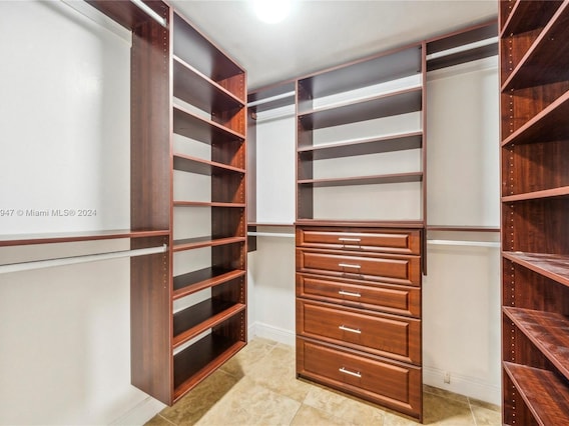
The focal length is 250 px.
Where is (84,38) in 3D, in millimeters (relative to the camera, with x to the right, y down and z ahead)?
(-1058, -928, 1346)

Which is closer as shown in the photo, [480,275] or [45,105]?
[45,105]

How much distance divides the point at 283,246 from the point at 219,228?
0.73 meters

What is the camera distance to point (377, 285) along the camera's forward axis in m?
1.69

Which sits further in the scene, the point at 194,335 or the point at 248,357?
the point at 248,357

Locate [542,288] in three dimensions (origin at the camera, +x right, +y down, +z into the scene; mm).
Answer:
(1231, 360, 1168)

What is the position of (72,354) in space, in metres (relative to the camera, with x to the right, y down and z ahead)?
(-1.08, 0.72, 1.30)

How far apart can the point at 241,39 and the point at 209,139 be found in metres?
0.74

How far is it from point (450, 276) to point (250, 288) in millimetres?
1829

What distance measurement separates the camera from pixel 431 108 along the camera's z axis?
1.90m

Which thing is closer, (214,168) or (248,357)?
(214,168)

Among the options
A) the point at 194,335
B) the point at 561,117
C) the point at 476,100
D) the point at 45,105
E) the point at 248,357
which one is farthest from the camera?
the point at 248,357

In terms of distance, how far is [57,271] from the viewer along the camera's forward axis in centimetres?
125

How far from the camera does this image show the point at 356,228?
5.74 feet

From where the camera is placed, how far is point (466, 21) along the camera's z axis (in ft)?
5.09

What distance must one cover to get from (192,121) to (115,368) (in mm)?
1556

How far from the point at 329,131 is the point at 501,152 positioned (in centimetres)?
133

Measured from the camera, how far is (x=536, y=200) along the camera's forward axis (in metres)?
1.18

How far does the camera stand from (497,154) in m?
1.71

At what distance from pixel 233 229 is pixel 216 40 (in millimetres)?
1381

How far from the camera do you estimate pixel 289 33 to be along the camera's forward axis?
1674 millimetres

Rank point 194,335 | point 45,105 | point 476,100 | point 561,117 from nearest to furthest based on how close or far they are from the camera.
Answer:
point 561,117 → point 45,105 → point 194,335 → point 476,100

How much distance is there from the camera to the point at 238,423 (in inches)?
63.0
